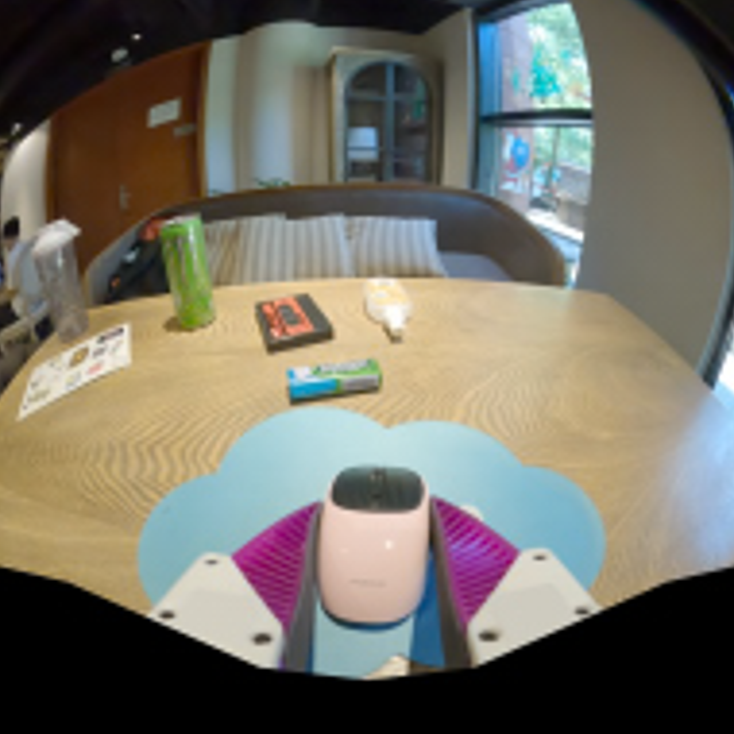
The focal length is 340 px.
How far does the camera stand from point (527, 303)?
1.643 ft

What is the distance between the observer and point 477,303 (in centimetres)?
48.6

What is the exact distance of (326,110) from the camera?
2.16 m

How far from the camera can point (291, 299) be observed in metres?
0.45

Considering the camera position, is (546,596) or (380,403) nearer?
(546,596)

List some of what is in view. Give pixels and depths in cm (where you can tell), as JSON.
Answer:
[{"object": "light blue mouse mat", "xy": [206, 504], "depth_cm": 20.2}, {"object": "green cup", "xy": [191, 272], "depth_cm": 37.7}, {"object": "pale pink mouse", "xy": [372, 542], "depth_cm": 11.5}, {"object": "dark flat box", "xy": [295, 322], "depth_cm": 39.6}, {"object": "wooden table", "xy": [554, 388], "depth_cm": 31.4}, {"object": "printed sheet", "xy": [75, 365]}]

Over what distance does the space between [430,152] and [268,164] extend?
1.30 metres

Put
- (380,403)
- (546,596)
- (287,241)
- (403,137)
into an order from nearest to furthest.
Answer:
(546,596) < (380,403) < (287,241) < (403,137)

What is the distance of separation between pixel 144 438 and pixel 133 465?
0.03m

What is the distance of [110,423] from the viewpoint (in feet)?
0.86

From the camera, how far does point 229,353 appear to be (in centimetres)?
36.8

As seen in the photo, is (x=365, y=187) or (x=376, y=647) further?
(x=365, y=187)

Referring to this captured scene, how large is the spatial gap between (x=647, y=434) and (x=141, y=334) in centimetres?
65.3

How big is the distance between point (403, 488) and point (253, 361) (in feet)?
0.87

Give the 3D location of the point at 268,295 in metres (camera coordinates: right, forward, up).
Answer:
(-0.154, 0.507, 0.112)

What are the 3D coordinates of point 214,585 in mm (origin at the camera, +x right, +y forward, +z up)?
(-44, 74, -63)

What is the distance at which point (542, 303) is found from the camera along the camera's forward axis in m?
0.51

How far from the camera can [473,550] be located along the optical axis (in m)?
0.10
